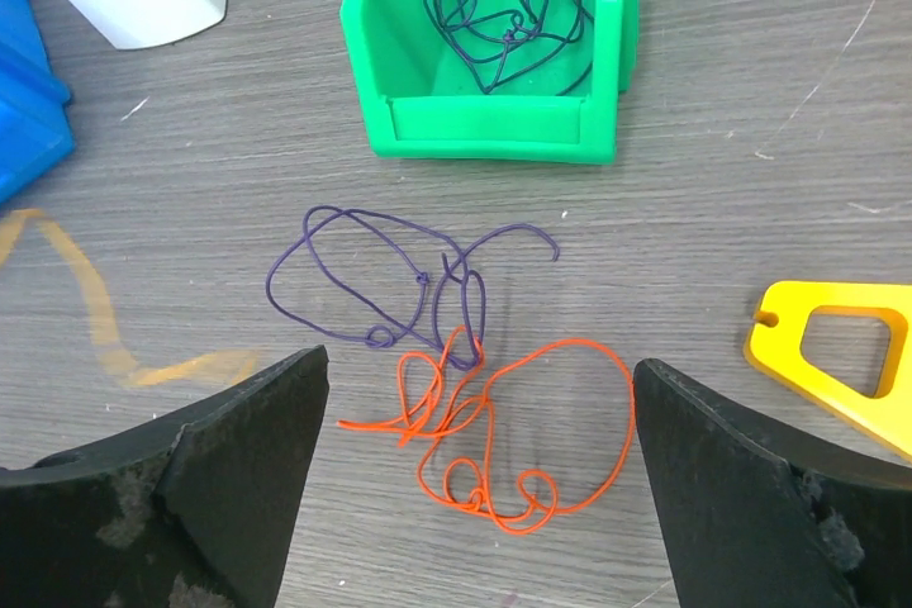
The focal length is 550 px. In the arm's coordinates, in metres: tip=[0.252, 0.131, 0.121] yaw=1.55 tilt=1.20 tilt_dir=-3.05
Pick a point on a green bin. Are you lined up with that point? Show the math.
Green bin: pixel (431, 117)
Where the gripper would land if it went straight down: (547, 412)
Gap right in the image: about -0.044 m
Gap up in the image: about 0.133 m
Image right, in the arm's axes = (cos(yaw), sin(yaw)) = (cos(1.55), sin(1.55)) = (0.021, 1.000)
Image up, in the arm's axes = (-sin(yaw), cos(yaw)) = (-1.000, 0.021)
Move = gap right * image right + gap up * image up = -0.044 * (0.021, 1.000) + 0.133 * (-1.000, 0.021) = (-0.134, -0.041) m
New position = tip + move = (0.252, 0.131) + (-0.134, -0.041) = (0.118, 0.090) m
Distance to move = sqrt((-0.134)^2 + (-0.041)^2) = 0.140 m
Lined up (within 0.02 m)? 0.140 >= 0.02, so no
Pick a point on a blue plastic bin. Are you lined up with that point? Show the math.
Blue plastic bin: pixel (9, 145)
Where the gripper would land if it went straight down: (547, 412)
Gap right in the image: about -0.319 m
Gap up in the image: about 0.163 m
Image right, in the arm's axes = (cos(yaw), sin(yaw)) = (cos(1.55), sin(1.55)) = (0.021, 1.000)
Image up, in the arm's axes = (-sin(yaw), cos(yaw)) = (-1.000, 0.021)
Move = gap right * image right + gap up * image up = -0.319 * (0.021, 1.000) + 0.163 * (-1.000, 0.021) = (-0.170, -0.316) m
New position = tip + move = (0.252, 0.131) + (-0.170, -0.316) = (0.082, -0.185) m
Distance to move = sqrt((-0.170)^2 + (-0.316)^2) = 0.359 m
Lined up (within 0.02 m)? 0.359 >= 0.02, so no
